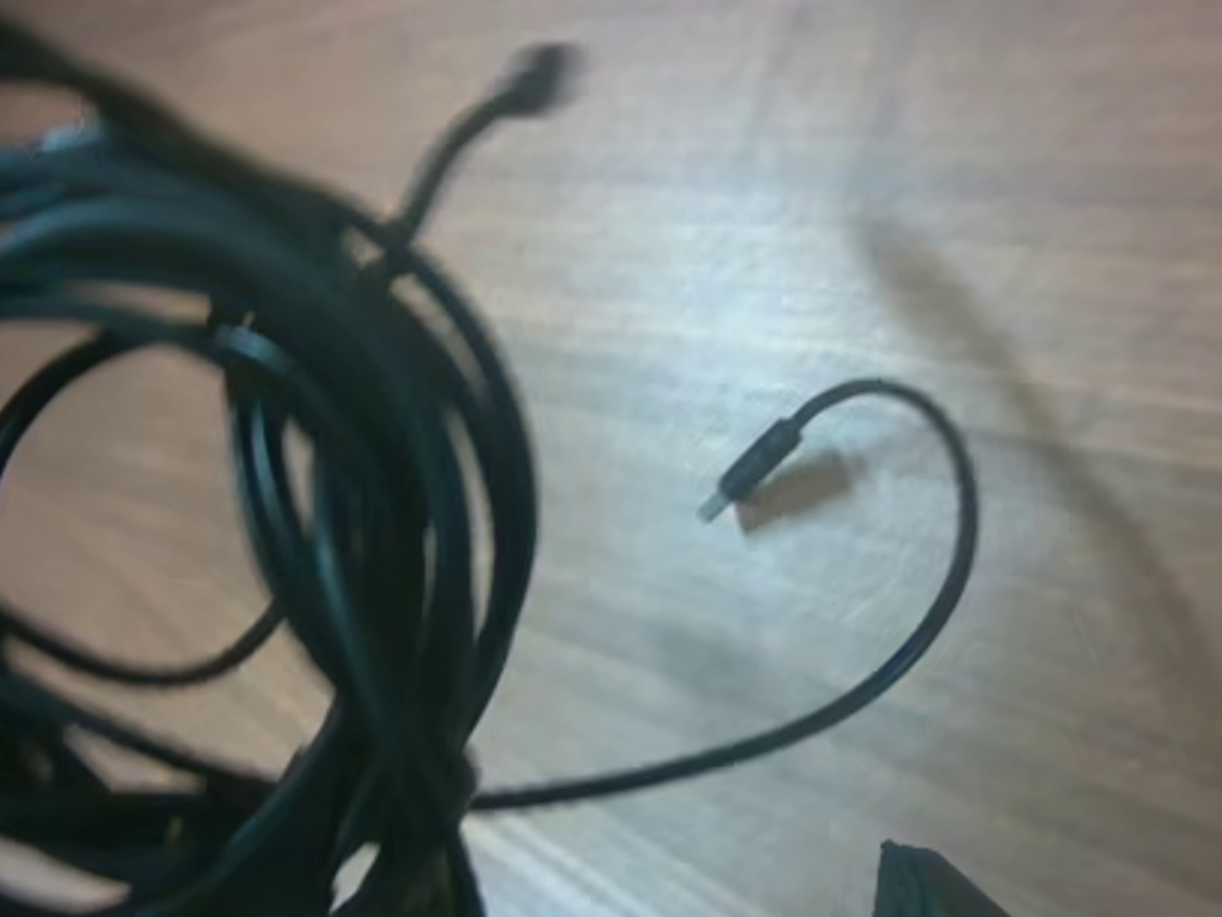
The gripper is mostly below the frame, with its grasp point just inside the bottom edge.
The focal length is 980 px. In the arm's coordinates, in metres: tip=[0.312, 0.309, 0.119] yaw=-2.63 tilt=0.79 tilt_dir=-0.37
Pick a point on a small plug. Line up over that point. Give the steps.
Small plug: at (777, 445)
Going straight down, the gripper lands at: (1015, 787)
Gap right in the picture ≈ -0.053 m
Gap up in the picture ≈ 0.080 m
Picture right, in the arm's axes = (cos(yaw), sin(yaw)) = (cos(-2.63), sin(-2.63)) = (-0.872, -0.490)
Picture up, in the arm's axes = (-sin(yaw), cos(yaw)) = (0.490, -0.872)
Move = gap right × picture right + gap up × picture up = -0.053 × (-0.872, -0.490) + 0.080 × (0.490, -0.872) = (0.085, -0.044) m
New position = tip + move = (0.312, 0.309) + (0.085, -0.044) = (0.397, 0.265) m
Distance to move = √(0.085² + (-0.044)²) = 0.096 m
Lined up before the move (within 0.02 m)? 0.096 ≥ 0.02, so no
